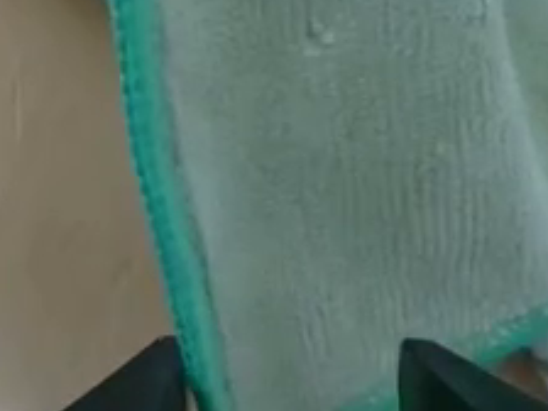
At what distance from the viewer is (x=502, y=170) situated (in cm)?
13.6

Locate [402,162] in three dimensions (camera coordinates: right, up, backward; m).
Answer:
(0.021, 0.007, -0.132)

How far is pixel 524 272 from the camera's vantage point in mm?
141

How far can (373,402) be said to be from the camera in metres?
0.128

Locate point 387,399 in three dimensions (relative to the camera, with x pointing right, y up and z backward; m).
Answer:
(0.018, -0.032, -0.129)

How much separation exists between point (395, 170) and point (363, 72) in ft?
0.055

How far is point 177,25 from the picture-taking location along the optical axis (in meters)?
0.121

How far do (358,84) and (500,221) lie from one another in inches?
1.36

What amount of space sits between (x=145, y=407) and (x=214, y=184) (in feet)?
0.169

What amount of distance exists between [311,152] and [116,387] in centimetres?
5.7

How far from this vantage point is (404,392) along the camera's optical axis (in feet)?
0.336

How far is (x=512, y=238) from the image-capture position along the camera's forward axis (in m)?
0.139

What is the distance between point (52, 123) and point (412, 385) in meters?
0.080

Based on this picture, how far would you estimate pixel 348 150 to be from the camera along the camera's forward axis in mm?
130

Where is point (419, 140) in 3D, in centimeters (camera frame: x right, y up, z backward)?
(2.4, 1.0, -13.2)

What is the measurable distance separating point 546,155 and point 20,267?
100mm

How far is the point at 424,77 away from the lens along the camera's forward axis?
130 millimetres

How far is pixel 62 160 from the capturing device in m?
0.139
